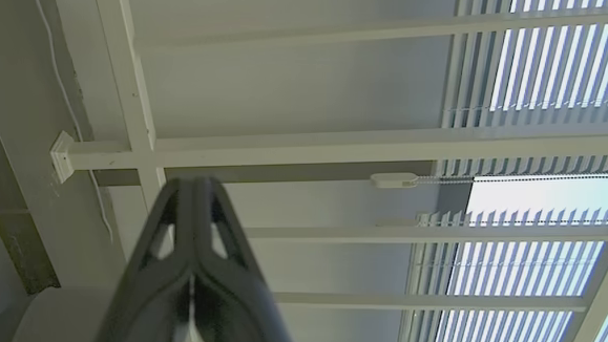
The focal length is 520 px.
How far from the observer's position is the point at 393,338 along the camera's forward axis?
135.4 cm

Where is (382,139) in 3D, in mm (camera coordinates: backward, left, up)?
(-891, -123, 54)

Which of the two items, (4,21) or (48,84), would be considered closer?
(4,21)

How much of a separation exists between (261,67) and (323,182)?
28.7 centimetres

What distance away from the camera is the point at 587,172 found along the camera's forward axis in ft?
3.592

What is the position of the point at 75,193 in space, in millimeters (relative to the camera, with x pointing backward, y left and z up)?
(-942, 444, -44)

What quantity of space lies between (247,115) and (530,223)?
0.605 m

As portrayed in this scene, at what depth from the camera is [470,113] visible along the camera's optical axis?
999 mm

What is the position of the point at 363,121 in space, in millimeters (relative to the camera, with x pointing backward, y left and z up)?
(-1142, -120, 107)

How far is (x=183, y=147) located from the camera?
0.879m

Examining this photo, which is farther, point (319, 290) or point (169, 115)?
point (319, 290)

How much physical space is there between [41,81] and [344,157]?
21.06 inches

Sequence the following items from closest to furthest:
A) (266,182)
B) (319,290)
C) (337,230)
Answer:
(337,230) → (266,182) → (319,290)

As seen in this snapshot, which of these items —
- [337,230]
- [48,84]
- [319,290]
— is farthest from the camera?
[319,290]

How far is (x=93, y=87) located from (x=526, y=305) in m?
1.018

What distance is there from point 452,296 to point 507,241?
0.176m

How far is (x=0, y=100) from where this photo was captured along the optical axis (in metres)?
0.673

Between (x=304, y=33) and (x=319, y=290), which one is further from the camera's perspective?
(x=319, y=290)

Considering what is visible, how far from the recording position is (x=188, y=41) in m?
0.765

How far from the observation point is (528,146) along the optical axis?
88.4cm

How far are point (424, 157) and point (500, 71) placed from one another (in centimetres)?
20.5

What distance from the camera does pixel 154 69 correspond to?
103.6 centimetres

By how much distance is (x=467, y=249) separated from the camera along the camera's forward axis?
115.8cm
